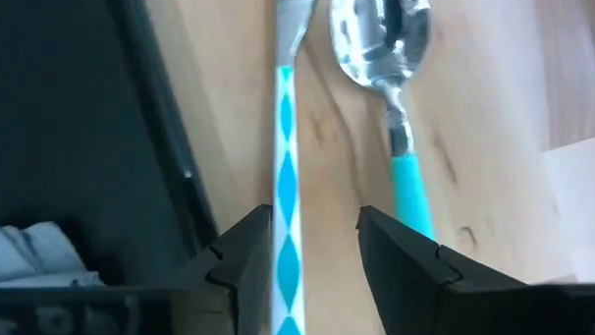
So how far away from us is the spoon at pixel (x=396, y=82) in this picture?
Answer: about 13.7 cm
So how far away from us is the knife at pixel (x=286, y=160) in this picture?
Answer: about 13.6 cm
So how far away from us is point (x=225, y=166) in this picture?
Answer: about 14.6 cm
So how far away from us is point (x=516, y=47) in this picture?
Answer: about 13.8 cm
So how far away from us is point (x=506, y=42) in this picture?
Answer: about 13.8 cm
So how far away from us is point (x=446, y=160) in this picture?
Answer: about 14.1 cm
